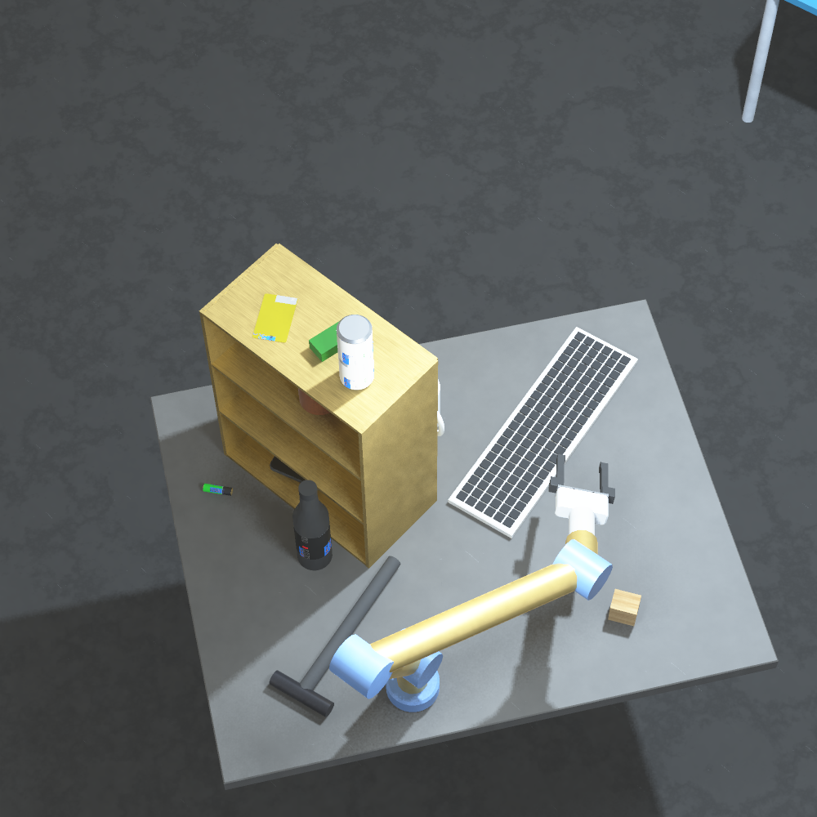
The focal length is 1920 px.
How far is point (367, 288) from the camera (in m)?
4.359
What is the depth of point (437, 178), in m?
4.527
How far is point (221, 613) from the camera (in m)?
3.223
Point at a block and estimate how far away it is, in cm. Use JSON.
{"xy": [624, 607], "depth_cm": 317.4}
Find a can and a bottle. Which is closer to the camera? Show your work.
Can: at (355, 351), depth ≈ 284.1 cm
Bottle: at (312, 529), depth ≈ 314.4 cm
Comparison: 284.1 < 314.4
Closer: can
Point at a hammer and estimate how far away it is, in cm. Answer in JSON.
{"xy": [341, 634], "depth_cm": 317.3}
